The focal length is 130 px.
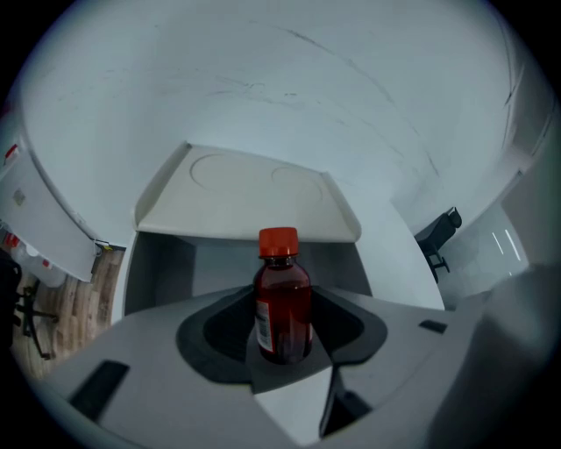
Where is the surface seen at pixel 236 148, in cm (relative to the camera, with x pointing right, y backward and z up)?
(-10.9, -28.3, 18.0)

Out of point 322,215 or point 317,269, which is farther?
point 317,269

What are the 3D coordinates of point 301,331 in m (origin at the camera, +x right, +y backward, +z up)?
(0.015, -0.082, -0.080)

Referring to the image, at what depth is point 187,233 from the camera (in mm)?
81

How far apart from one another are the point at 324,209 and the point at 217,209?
0.118 metres

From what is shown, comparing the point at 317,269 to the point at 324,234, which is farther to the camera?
the point at 317,269

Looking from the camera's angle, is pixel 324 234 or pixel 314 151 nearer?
pixel 324 234

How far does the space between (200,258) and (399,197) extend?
85.4 cm

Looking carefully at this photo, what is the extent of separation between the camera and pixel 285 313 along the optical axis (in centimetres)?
8.1

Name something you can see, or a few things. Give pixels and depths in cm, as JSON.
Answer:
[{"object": "red cap", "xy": [277, 242], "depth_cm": 9.6}]

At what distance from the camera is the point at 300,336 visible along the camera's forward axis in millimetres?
81

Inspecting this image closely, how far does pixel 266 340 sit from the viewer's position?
0.082m

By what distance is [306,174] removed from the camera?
196 millimetres

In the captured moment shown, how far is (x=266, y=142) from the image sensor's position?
0.286 m

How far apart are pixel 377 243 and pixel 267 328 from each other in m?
0.311

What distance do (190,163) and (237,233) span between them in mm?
102

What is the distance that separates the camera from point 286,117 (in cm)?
24.2

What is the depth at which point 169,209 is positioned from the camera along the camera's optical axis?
8.4 centimetres
